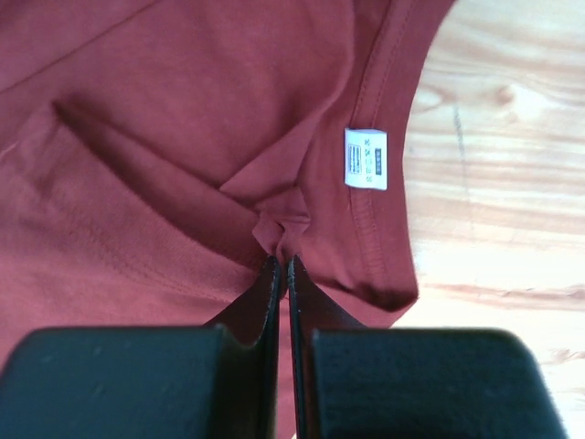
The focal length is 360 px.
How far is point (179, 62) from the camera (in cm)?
14.2
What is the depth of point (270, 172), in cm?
16.3
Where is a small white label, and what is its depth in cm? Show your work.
Location: (366, 159)
Edges: (366, 129), (366, 187)
Apparent span = 187 - 129 = 58 px
Real span ≈ 2.7 cm
Depth = focal length × real span / apparent span = 360 × 2.7 / 58 = 16.8 cm
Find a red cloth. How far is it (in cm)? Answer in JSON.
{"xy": [171, 130], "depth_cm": 15.3}
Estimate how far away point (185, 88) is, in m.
0.146
